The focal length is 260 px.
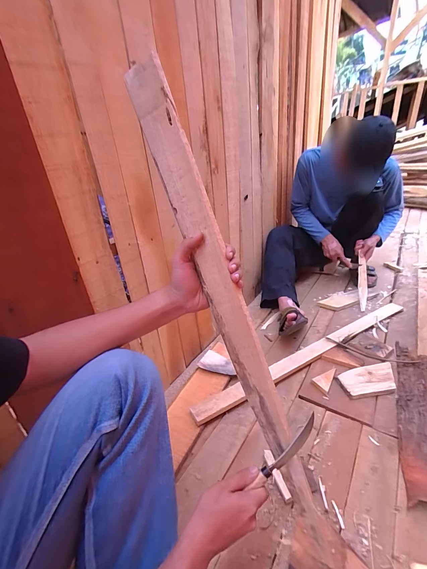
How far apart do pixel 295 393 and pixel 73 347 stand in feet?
2.161

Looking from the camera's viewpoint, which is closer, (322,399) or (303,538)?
(303,538)

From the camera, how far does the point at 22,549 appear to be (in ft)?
0.981

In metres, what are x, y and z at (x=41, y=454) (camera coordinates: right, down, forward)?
(-0.222, 0.219, 0.340)

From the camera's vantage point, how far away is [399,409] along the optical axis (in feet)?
2.278

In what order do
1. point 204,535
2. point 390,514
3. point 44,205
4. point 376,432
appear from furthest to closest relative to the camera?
point 376,432, point 390,514, point 44,205, point 204,535

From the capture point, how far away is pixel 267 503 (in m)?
0.561

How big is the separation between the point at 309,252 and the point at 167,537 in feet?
4.104

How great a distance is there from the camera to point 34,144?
1.453 ft

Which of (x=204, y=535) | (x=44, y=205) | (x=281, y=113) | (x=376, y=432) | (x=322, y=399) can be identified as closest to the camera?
(x=204, y=535)

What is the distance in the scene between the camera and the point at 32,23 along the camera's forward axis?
0.411 m

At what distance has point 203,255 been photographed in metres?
0.402

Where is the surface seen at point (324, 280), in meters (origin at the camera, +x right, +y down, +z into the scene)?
(0.590, -0.019, 1.406)

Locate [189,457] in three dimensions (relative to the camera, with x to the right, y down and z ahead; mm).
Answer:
(-60, 431, 657)

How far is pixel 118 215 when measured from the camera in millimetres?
598

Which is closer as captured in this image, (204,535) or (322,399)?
(204,535)

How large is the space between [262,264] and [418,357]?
68.3cm

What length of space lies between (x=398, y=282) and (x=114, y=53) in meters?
1.435

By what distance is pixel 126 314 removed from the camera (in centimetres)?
40.3

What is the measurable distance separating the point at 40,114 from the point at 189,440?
76.7cm

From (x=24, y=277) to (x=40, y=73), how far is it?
0.339 metres

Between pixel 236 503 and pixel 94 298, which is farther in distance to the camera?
pixel 94 298

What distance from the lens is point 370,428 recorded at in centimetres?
68.1
